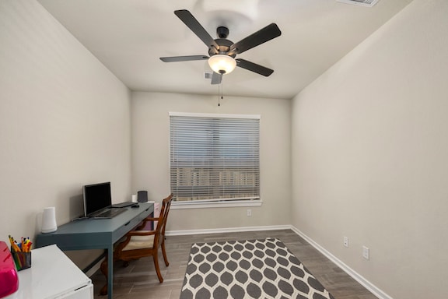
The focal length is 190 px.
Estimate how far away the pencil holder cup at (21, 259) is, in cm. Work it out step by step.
Opposite edges: (11, 254), (31, 254)
Physical span ≈ 12.1 cm
Apparent span = 31 - 11 = 20 px
Distance = focal length × physical span / apparent span = 190 × 12.1 / 20 = 115.0 cm
